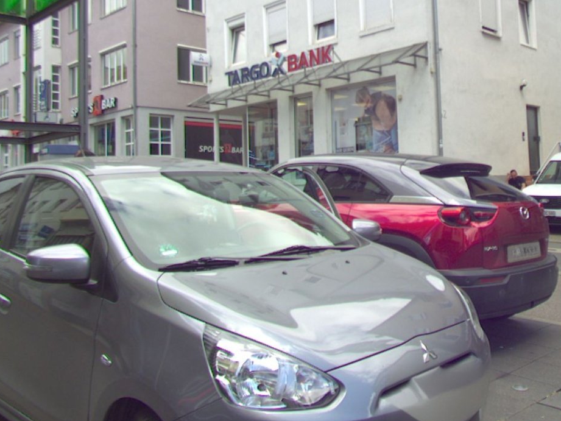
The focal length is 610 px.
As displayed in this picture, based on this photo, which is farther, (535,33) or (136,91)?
(136,91)

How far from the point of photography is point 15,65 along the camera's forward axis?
35.2 metres

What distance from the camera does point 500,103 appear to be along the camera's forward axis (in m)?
16.0

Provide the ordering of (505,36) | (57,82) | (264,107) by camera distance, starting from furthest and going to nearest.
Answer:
(57,82) → (264,107) → (505,36)

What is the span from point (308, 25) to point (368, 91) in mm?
2966

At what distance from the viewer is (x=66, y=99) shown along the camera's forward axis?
3012 cm

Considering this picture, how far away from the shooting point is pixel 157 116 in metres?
25.4

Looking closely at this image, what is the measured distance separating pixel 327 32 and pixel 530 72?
20.5 ft

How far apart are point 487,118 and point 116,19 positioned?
56.3 ft

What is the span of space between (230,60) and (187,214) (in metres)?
16.8

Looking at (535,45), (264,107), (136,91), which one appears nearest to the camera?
(535,45)

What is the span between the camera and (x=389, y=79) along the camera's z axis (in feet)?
49.3

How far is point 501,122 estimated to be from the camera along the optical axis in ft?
52.3

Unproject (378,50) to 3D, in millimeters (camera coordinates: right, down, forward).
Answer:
(2491, -3959, 15031)

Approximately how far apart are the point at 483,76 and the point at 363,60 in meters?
3.27

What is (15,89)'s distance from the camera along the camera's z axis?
115 ft

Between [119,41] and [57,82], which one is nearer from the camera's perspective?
[119,41]

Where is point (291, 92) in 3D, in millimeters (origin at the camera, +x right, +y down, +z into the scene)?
(329, -3334, 17545)

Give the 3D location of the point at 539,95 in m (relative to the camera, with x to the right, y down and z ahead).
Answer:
(7.94, -3.39, 17.55)

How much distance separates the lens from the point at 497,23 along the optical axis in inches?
633

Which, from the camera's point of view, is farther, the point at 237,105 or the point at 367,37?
the point at 237,105

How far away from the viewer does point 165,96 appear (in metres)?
25.6

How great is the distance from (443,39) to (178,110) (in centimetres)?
1421
